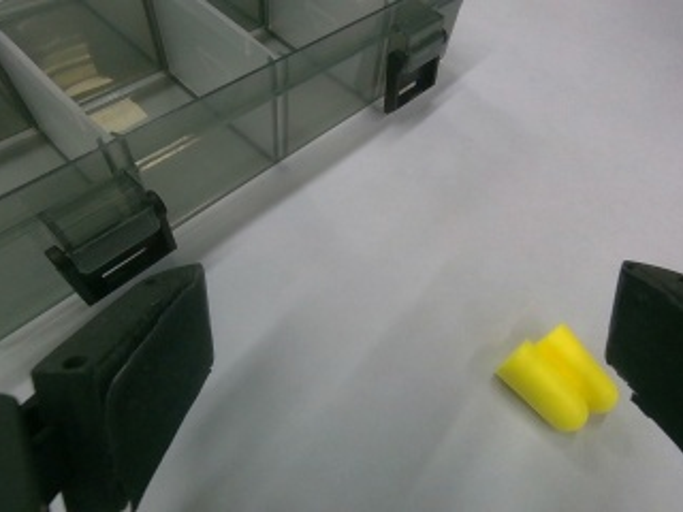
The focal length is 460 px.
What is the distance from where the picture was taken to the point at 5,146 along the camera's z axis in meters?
0.15

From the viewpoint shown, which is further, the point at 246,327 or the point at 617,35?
the point at 617,35

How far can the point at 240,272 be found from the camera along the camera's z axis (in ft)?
0.45

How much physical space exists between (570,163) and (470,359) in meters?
0.10

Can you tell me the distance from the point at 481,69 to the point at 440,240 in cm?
9.8

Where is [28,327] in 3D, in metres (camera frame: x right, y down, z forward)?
(-0.080, 0.018, 0.122)

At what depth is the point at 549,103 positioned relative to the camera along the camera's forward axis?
0.644ft

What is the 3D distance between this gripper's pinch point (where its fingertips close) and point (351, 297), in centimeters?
2.7

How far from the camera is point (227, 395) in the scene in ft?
0.39

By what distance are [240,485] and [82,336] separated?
60mm

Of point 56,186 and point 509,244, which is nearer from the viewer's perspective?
point 56,186

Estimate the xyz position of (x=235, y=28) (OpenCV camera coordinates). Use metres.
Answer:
(-0.029, -0.063, 0.130)

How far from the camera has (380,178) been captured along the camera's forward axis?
0.534 ft

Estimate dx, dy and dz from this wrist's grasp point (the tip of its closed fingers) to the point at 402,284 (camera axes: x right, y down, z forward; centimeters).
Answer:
(0.4, 0.1, 2.8)

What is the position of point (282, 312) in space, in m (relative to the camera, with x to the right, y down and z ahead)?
(-0.016, 0.016, 0.132)

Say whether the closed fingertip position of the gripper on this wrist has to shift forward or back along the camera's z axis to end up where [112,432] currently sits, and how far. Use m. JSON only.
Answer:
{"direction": "back", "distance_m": 0.052}

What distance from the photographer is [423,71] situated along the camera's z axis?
0.17 metres

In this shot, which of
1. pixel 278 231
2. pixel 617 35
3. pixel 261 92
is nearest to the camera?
pixel 261 92

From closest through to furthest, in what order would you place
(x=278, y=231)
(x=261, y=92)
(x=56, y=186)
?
1. (x=56, y=186)
2. (x=261, y=92)
3. (x=278, y=231)

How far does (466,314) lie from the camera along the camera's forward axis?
138mm

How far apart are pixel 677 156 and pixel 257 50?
0.18 meters

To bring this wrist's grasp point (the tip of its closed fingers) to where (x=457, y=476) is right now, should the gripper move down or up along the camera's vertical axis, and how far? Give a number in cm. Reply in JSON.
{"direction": "down", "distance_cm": 4.7}

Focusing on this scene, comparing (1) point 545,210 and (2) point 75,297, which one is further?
(1) point 545,210

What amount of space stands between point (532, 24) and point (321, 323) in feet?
0.64

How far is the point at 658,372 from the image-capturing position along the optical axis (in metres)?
0.07

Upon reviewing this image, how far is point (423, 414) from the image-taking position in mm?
121

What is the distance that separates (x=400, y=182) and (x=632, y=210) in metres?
0.09
